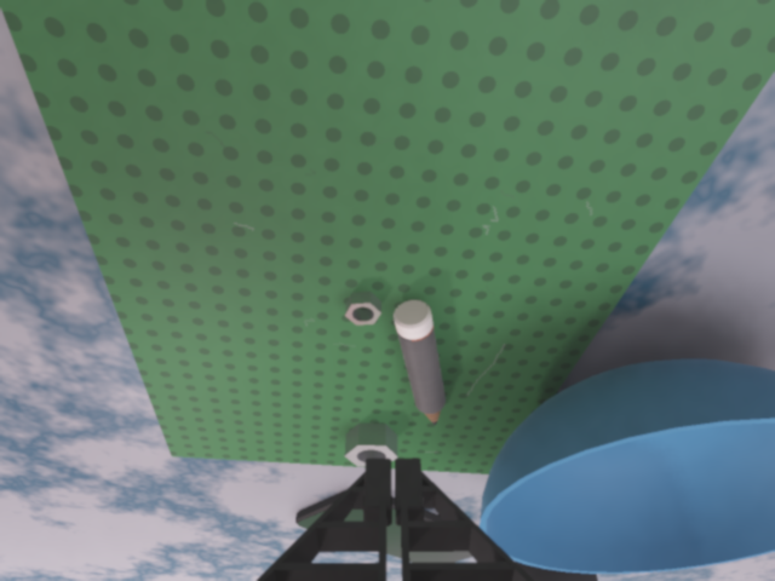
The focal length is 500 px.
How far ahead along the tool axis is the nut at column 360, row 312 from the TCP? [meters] I'd say 0.074 m.
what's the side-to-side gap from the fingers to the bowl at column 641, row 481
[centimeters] Around 14.9 cm right.
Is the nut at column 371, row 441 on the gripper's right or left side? Looks like left.
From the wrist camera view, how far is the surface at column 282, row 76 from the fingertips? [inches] roughly 4.6 in
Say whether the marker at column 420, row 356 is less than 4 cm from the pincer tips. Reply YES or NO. NO.
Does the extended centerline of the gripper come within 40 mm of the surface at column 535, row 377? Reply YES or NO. NO.
